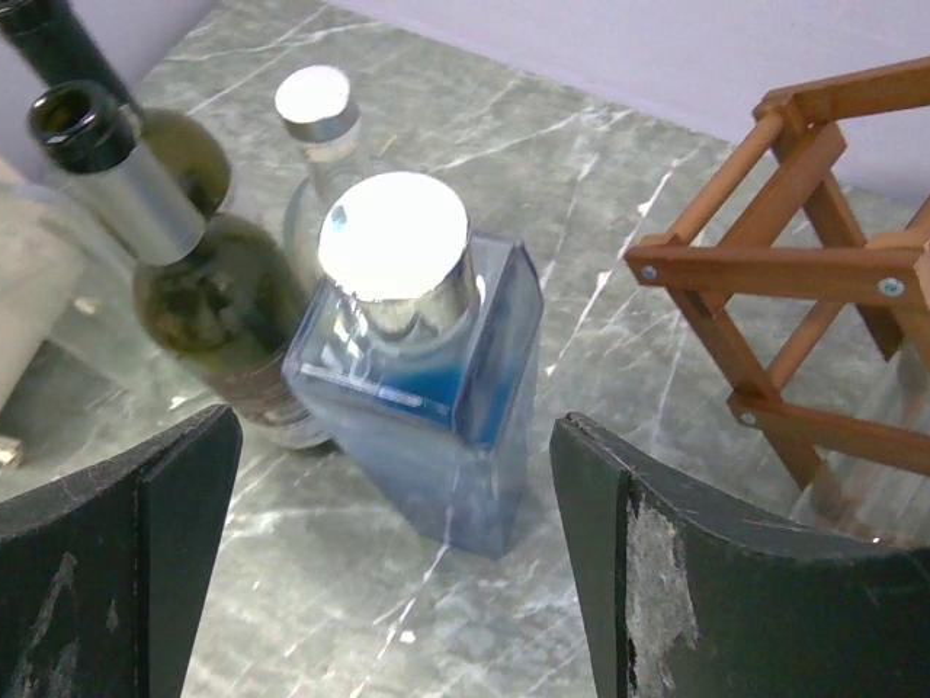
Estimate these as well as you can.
If the arms must not cross, with one working from the image's left and the other from its right, which object goes to the right arm, the wine bottle at x=63, y=47 or the silver cap at x=393, y=236? The silver cap
Suppose the picture is spun 180°: on which side of the silver cap at x=393, y=236 does the wine bottle at x=63, y=47 land, left or right? Right
Under the convention that brightness falls off with distance from the lens in a depth image, which object shows up more dimly, the wine bottle at x=63, y=47 or the silver cap at x=393, y=236? The wine bottle
